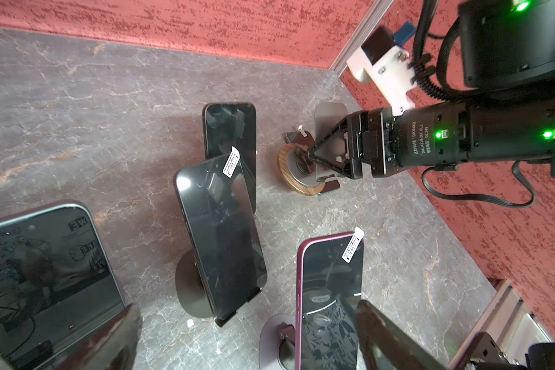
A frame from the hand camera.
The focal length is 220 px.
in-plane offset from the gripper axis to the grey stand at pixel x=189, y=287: left 2.7 inches, then down 5.2 inches
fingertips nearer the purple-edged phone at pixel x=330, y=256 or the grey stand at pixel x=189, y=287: the purple-edged phone
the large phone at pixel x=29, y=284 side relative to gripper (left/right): left
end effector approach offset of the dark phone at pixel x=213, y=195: 4.7 inches
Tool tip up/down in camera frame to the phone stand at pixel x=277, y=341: down
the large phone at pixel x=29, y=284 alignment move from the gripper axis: left 5.3 inches, then down 0.9 inches
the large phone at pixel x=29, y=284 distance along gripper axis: 1.4 inches
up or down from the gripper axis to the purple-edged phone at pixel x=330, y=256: down
